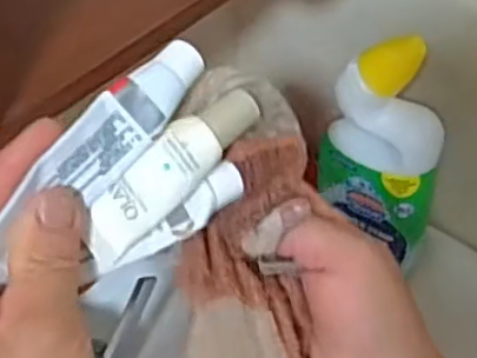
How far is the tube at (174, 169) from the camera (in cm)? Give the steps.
Endpoints: (247, 92), (90, 254)
Actual size ~ 8.8 cm
Size in the image = sqrt((247 - 90)**2 + (254 - 92)**2) = 226 px
Focal length ~ 770 px
Depth = focal length * actual size / size in the image = 770 * 8.8 / 226 = 30.0 cm
